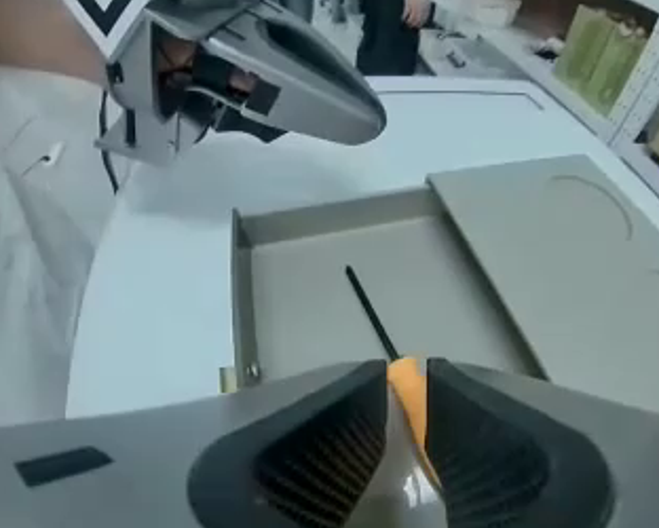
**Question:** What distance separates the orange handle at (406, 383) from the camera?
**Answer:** around 16.7 cm

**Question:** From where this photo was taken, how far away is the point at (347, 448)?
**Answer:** around 9.9 cm

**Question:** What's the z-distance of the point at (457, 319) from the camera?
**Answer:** around 20.1 cm

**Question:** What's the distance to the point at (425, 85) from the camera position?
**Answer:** around 40.3 cm

